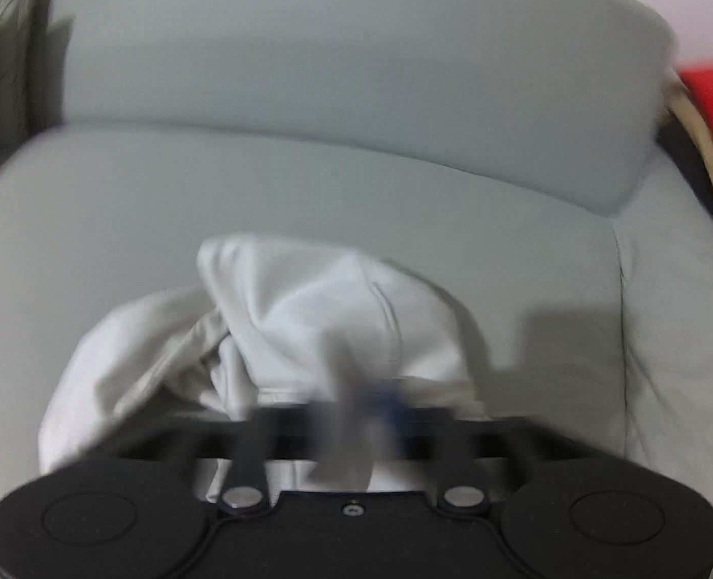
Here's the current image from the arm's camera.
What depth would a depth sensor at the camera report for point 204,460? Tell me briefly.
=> Depth: 3 inches.
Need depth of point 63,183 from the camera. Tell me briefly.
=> Roughly 14 inches from the viewpoint.
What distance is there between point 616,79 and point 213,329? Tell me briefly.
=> About 18 inches, straight-line.
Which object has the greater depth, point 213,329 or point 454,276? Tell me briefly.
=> Point 454,276.
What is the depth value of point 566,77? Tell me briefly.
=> Around 13 inches.
